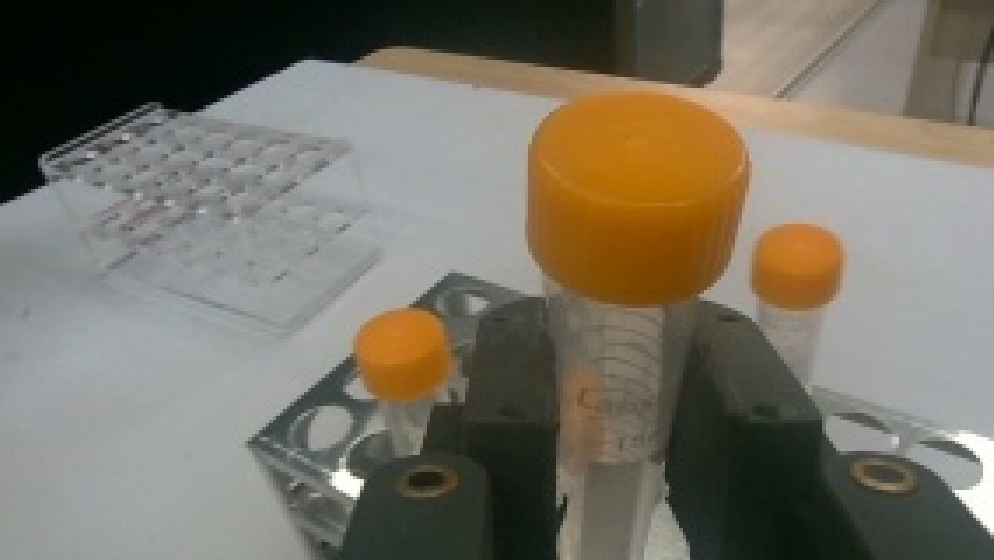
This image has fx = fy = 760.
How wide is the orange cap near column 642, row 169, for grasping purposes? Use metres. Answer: Approx. 0.018 metres
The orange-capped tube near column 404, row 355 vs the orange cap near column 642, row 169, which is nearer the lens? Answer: The orange cap
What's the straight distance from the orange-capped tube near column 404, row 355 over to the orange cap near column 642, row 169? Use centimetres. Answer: Approx. 11.4 centimetres
